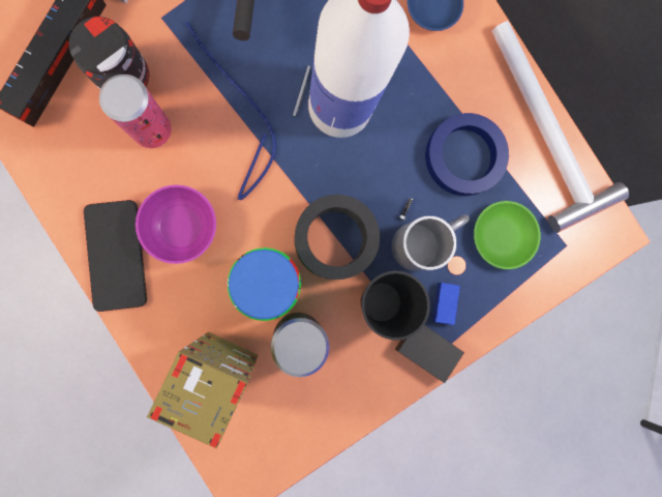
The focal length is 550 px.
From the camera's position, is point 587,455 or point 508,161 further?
point 587,455

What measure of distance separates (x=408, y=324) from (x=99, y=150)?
1.518ft

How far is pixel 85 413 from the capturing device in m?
1.439

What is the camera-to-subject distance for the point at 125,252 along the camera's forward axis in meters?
0.721

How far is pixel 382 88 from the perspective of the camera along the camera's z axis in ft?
1.959

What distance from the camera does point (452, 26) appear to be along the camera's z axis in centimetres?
78.3

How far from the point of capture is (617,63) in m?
0.920

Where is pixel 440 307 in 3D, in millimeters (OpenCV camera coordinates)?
(146, 78, 739)

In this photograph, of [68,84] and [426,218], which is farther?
[68,84]

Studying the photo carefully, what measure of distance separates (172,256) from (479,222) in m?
0.412

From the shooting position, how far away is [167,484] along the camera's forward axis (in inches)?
56.91

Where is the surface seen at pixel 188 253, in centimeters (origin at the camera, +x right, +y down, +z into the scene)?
(-18.6, 0.6, 72.3)

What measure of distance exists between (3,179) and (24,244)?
0.594 feet

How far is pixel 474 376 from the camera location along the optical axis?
1527 mm

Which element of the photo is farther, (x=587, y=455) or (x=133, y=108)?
(x=587, y=455)

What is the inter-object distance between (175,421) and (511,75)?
633 mm

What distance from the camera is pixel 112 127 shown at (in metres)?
0.737
